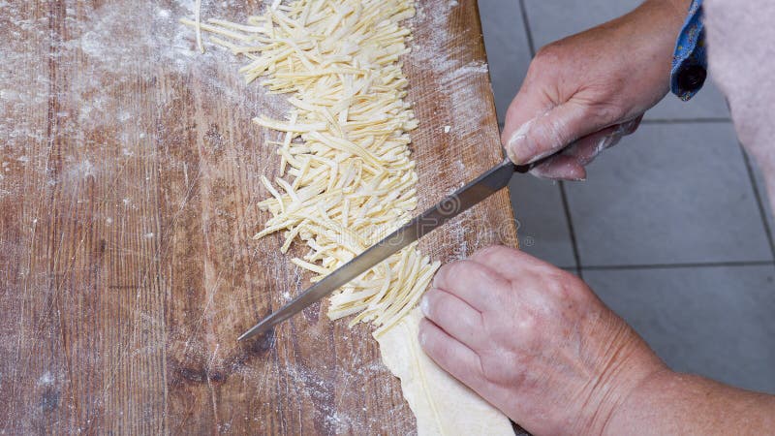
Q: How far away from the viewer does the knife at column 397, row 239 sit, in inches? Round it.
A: 28 inches from the camera.
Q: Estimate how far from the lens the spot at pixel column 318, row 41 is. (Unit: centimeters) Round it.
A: 84 centimeters, roughly.
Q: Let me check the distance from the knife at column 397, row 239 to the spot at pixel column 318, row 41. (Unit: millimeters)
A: Looks like 232 millimeters.
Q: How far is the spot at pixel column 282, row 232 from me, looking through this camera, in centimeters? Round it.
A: Looks like 75 centimeters.
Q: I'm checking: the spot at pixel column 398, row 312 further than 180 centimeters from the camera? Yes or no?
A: no
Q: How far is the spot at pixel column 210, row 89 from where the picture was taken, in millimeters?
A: 807 millimeters, roughly.
